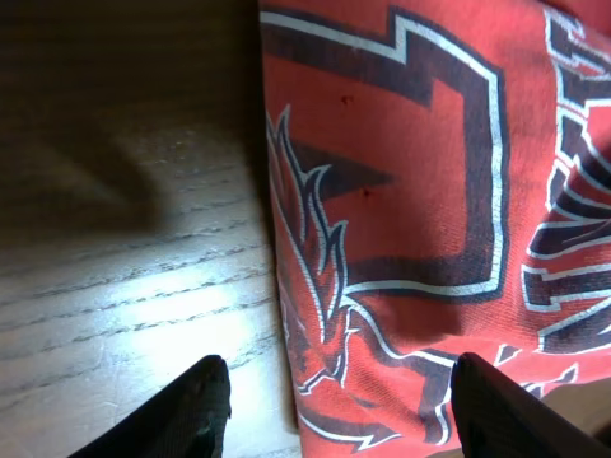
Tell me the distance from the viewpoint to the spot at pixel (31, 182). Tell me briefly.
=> The spot at pixel (31, 182) sits about 107 mm away.
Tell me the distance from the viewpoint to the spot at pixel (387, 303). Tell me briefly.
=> The spot at pixel (387, 303) sits about 103 mm away.
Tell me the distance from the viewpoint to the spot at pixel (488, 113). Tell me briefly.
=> The spot at pixel (488, 113) sits about 94 mm away.
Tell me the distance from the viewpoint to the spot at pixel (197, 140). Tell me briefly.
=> The spot at pixel (197, 140) sits about 118 mm away.
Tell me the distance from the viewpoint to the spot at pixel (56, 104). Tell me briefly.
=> The spot at pixel (56, 104) sits about 103 mm away.
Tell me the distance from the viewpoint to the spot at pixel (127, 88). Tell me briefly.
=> The spot at pixel (127, 88) sits about 108 mm away.
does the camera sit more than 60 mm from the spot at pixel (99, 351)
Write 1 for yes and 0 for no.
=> 1
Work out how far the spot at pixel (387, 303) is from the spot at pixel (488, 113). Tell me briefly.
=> Somewhere around 52 mm.
